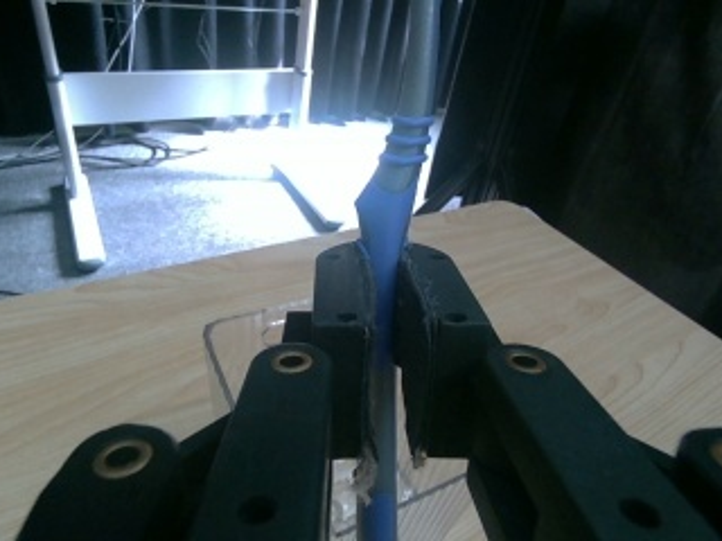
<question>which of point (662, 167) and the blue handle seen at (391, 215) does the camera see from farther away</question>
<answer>Point (662, 167)</answer>
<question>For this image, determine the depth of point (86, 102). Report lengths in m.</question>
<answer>1.392 m</answer>
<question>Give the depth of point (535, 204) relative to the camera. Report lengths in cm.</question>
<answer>156.0 cm</answer>
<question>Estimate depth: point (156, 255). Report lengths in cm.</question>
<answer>138.4 cm</answer>
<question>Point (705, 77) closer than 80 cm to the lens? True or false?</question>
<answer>False</answer>
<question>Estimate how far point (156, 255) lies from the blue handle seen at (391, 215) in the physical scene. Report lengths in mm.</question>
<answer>1421 mm</answer>
